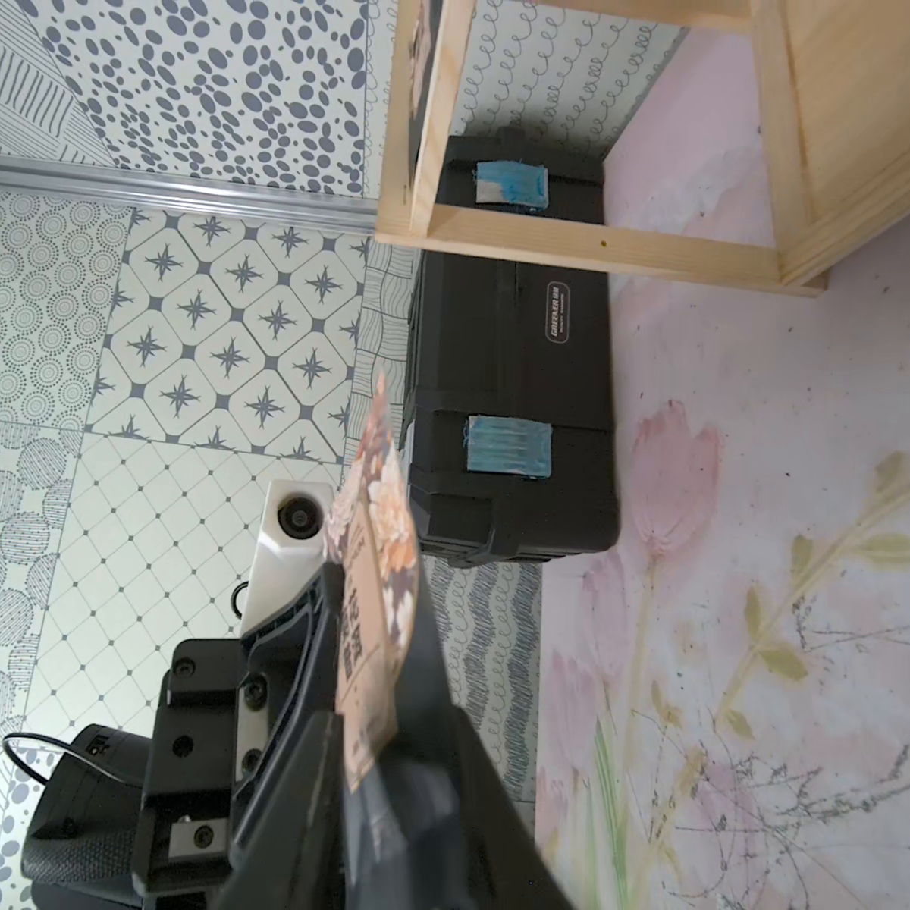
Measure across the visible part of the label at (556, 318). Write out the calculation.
Actual size: about 5.9 cm
Opposite edges: (556, 343), (558, 281)
Apparent size = sqrt((558 - 556)^2 + (343 - 281)^2) = 62 px
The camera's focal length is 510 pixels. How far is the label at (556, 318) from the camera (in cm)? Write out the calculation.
Distance from the camera = focal length * actual size / apparent size = 510 * 5.9 / 62 = 48.5 cm
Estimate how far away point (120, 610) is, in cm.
61.9
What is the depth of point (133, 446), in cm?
65.5
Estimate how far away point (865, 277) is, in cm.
23.7
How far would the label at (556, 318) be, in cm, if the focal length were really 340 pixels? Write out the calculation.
Distance from the camera = focal length * actual size / apparent size = 340 * 5.9 / 62 = 32.4 cm
